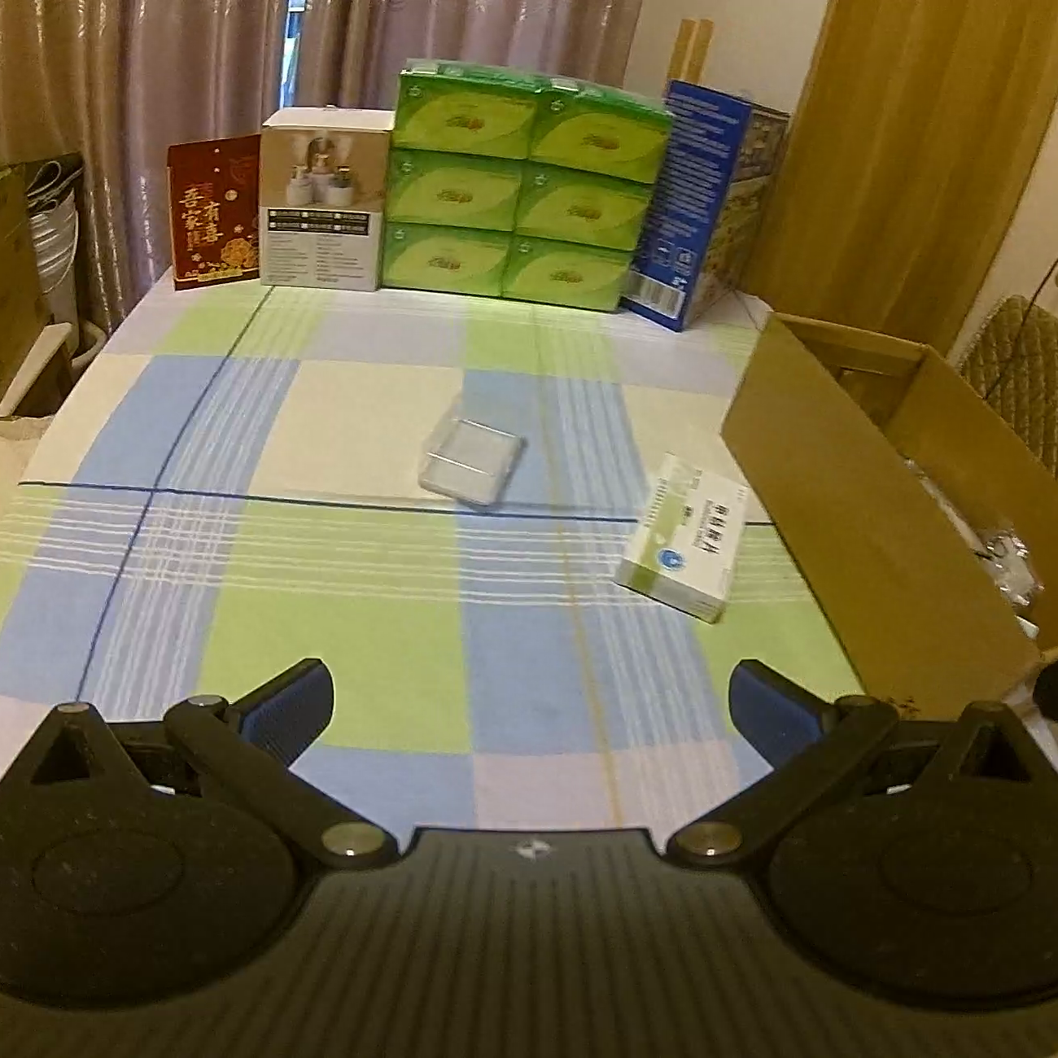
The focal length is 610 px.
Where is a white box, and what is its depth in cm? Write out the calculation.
Location: (682, 553)
Edges: (642, 518), (736, 557)
Size in pixels = √((736 - 642)² + (557 - 518)²) = 102 px
Physical size ≈ 6.8 cm
Distance from the camera = focal length · physical size / size in pixels = 610 · 6.8 / 102 = 40.7 cm
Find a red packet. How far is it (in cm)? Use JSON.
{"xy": [216, 174], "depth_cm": 46.5}
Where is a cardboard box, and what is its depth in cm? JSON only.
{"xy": [827, 417], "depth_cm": 37.9}
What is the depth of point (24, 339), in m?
0.90
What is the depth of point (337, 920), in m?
0.05
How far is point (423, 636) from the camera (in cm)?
33.0
